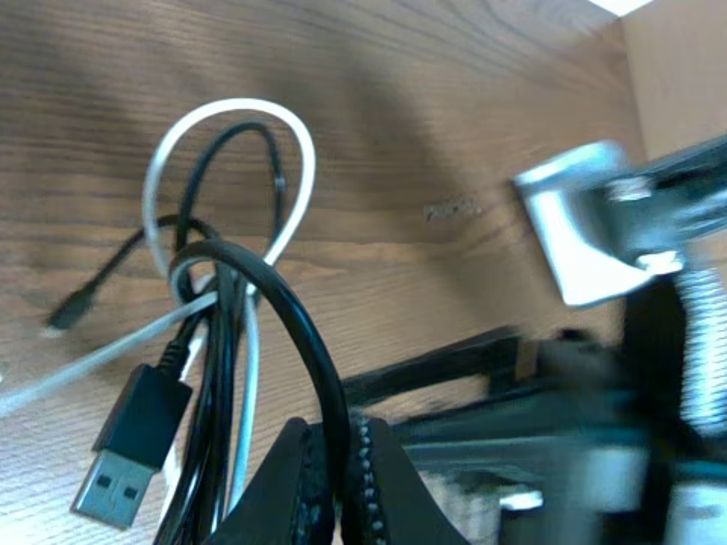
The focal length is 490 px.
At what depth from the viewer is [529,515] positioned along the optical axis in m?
0.12

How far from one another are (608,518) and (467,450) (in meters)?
0.04

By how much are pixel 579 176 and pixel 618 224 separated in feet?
0.05

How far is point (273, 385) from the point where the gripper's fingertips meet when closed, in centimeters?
23.9

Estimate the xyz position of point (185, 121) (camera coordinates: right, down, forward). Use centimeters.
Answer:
(-11.3, -9.5, 30.6)

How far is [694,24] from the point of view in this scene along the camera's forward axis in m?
0.74

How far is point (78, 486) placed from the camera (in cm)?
24.4

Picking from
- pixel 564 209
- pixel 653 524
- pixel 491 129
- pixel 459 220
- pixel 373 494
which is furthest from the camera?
pixel 491 129

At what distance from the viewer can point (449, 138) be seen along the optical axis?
47.7 cm

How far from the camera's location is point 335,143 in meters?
0.38

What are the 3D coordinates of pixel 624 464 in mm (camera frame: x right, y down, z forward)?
(58, 42, 111)

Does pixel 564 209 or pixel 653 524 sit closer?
pixel 653 524

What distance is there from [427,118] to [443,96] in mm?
37

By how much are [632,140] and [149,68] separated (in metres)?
0.73

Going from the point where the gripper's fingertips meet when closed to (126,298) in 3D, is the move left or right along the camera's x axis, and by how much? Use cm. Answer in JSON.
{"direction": "left", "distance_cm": 12.8}

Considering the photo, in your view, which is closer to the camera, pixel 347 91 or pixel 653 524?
pixel 653 524

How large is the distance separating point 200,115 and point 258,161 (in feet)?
0.15

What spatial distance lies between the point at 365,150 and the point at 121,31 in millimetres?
193

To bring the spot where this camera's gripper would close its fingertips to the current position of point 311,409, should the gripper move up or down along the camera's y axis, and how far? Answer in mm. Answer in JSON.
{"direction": "down", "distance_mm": 61}

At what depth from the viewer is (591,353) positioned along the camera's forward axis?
0.15 m

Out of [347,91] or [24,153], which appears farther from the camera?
[347,91]

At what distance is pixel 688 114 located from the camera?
2.475ft

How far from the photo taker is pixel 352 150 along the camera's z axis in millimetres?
395

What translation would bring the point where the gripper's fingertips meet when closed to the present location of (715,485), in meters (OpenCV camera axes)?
(0.078, 0.010, 0.009)

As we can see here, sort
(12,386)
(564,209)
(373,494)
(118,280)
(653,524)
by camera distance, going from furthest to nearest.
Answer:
(118,280) > (12,386) > (564,209) > (653,524) > (373,494)

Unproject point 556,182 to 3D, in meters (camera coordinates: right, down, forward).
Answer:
(0.051, -0.024, 0.132)

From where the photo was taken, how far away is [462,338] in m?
0.45
